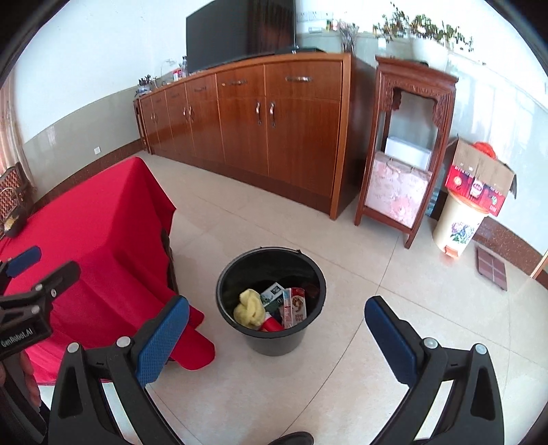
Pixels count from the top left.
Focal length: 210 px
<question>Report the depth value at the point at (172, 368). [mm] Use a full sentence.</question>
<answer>Seen from the camera, the point at (172, 368) lies at a depth of 489 mm.</answer>
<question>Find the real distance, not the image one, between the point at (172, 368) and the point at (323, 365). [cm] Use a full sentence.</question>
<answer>The Euclidean distance from the point at (172, 368) to the point at (323, 365) measures 45.2 cm.</answer>
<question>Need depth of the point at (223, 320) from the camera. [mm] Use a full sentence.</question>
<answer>The depth of the point at (223, 320) is 629 mm.</answer>
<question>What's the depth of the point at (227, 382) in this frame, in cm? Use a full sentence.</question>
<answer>The estimated depth of the point at (227, 382) from the camera is 47.5 cm.</answer>
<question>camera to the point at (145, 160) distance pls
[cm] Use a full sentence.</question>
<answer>Measured from the camera, the point at (145, 160) is 195.4 cm away.</answer>
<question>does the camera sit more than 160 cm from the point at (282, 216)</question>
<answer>nope</answer>
